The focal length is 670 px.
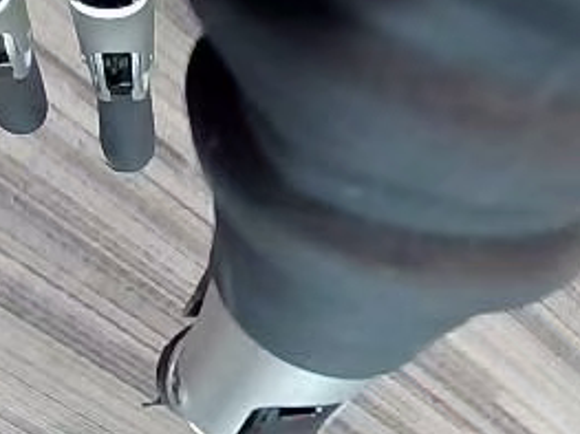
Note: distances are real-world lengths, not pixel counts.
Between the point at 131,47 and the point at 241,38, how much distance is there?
120mm

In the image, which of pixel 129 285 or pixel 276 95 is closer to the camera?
pixel 276 95

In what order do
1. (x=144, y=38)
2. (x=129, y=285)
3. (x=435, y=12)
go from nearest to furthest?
(x=435, y=12) → (x=144, y=38) → (x=129, y=285)

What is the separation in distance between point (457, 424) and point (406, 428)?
7.4 cm

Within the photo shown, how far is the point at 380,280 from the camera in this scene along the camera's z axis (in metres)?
0.087

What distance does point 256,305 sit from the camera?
0.102m

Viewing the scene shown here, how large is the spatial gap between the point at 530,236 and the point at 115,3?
0.385 feet

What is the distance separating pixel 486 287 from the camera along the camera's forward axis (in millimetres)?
94

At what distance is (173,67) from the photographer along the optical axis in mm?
622

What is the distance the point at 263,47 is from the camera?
6.6 cm

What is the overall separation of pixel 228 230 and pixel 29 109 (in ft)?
0.449

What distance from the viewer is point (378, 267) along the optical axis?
8.4cm

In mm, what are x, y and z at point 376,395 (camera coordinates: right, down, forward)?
(96, 201, 760)

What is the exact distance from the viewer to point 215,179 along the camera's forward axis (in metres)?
0.088

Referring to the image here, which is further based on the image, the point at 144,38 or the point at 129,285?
the point at 129,285

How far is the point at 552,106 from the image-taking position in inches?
2.56

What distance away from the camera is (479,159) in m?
0.067

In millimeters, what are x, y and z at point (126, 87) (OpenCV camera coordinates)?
(-48, -38, 194)

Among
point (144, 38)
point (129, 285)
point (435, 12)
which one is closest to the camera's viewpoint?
point (435, 12)

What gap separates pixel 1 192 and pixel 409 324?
1.686ft

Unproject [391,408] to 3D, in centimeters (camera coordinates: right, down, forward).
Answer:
(11.5, 21.9, 77.2)

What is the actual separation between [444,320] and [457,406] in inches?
30.16
